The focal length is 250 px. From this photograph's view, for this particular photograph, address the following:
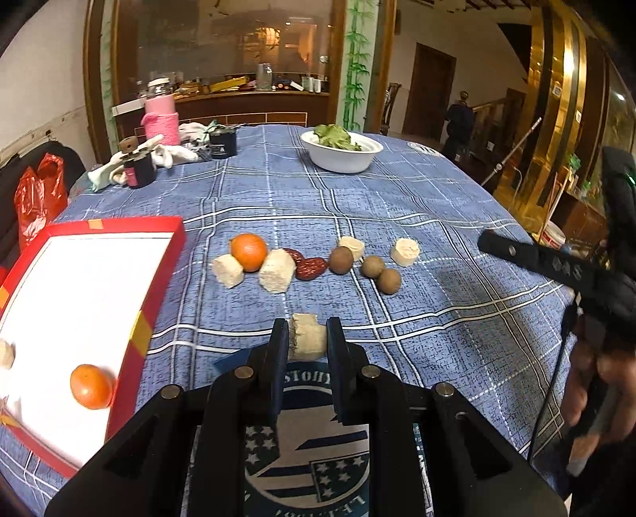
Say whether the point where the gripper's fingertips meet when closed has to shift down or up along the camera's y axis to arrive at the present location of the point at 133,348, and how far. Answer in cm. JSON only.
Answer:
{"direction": "down", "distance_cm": 2.5}

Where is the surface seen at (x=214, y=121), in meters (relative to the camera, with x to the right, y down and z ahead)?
(-0.234, -0.352, 0.519)

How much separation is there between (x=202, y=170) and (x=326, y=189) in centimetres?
21.6

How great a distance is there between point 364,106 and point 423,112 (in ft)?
12.439

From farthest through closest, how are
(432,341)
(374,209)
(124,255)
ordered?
(374,209), (124,255), (432,341)

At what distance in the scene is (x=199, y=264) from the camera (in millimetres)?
215

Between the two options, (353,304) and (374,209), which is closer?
(353,304)

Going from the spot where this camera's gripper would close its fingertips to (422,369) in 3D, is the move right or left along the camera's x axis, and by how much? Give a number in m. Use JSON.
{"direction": "right", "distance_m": 0.088}

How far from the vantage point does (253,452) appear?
0.109m

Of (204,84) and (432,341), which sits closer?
(432,341)

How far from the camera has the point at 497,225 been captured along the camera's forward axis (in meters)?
0.333

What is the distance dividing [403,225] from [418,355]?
0.603 ft

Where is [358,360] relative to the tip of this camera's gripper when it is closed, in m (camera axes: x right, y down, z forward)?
(0.020, 0.003, -0.044)

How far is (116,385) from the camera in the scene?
102 mm

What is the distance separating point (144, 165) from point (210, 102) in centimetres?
89.3

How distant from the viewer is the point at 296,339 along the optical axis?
11.2cm

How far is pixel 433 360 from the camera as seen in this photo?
163 millimetres

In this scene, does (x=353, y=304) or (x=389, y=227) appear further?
(x=389, y=227)

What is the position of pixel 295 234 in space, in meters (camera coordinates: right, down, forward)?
(-0.011, -0.029, 0.266)

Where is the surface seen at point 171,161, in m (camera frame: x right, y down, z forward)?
(-0.232, -0.171, 0.353)

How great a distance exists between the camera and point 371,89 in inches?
42.49

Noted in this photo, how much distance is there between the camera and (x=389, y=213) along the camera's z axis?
31.5 centimetres

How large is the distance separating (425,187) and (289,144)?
303 millimetres

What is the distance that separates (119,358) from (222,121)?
1198mm

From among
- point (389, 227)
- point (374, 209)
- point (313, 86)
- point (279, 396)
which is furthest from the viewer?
point (313, 86)

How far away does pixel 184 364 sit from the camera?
145 millimetres

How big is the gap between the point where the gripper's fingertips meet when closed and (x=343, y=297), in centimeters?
8.4
